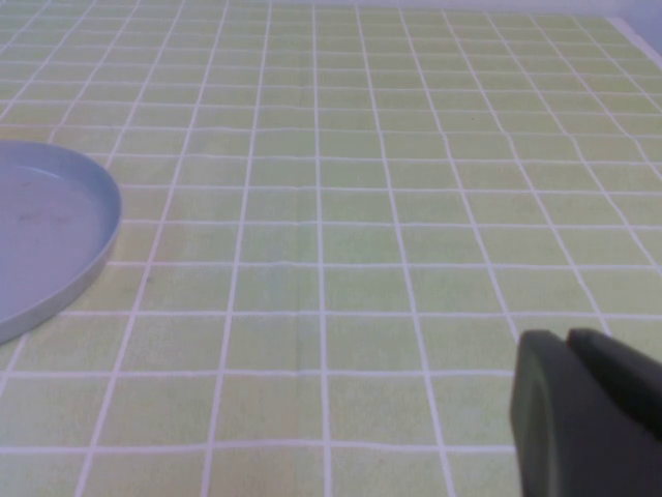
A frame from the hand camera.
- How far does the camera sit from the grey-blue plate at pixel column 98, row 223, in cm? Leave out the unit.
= 39.6
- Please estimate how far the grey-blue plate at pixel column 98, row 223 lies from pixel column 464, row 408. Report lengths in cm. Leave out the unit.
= 24.9
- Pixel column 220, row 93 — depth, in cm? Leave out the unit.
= 55.0
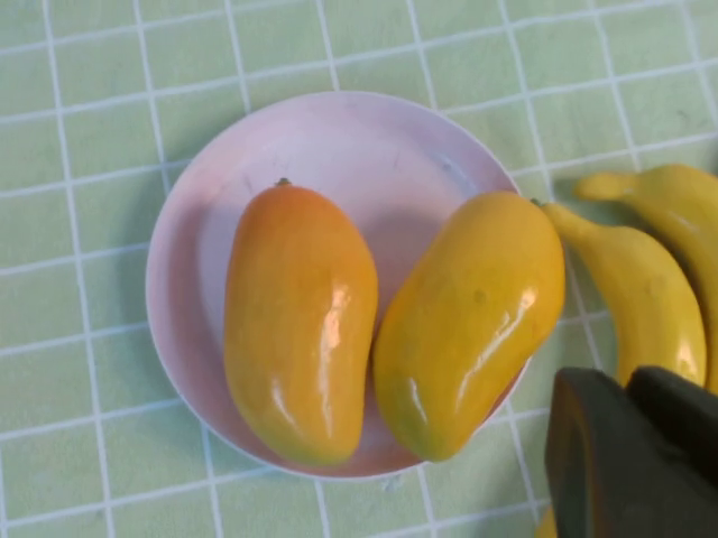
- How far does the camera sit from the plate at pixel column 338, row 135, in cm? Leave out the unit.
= 34.2
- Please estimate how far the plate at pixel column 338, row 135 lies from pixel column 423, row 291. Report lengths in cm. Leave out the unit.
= 10.7
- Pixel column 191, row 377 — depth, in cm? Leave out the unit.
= 31.0
